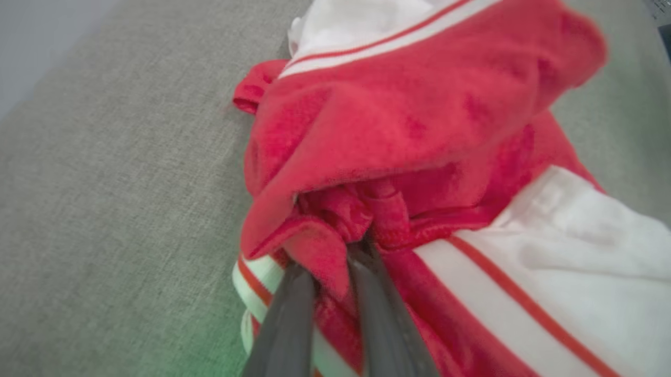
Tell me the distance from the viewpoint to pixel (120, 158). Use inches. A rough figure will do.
6 inches.
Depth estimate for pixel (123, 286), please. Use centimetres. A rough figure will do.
12 centimetres.
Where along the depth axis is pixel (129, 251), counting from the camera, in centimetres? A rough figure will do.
12 centimetres.
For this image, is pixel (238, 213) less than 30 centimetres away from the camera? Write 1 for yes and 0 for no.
1
